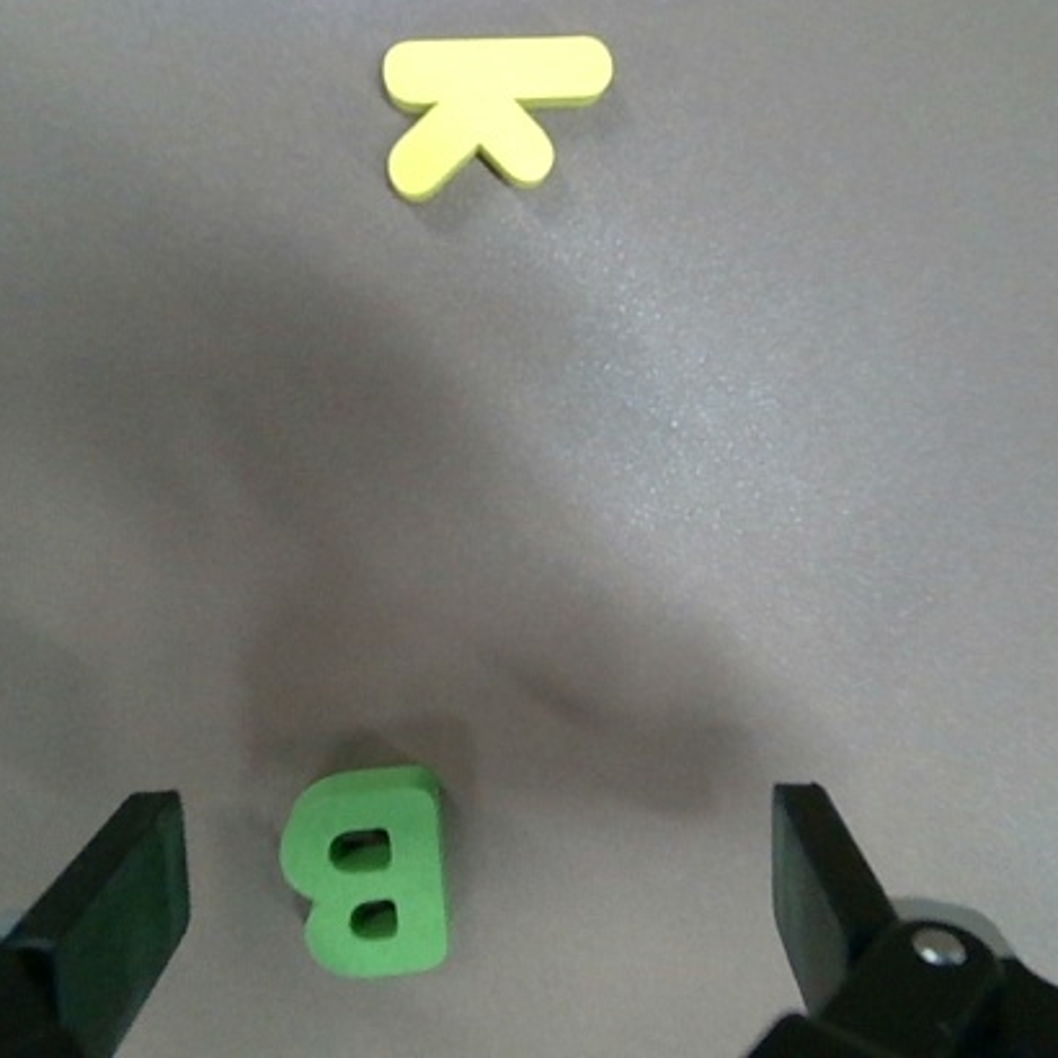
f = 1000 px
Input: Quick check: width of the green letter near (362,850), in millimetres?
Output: 24
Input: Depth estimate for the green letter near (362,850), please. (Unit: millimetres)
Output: 157
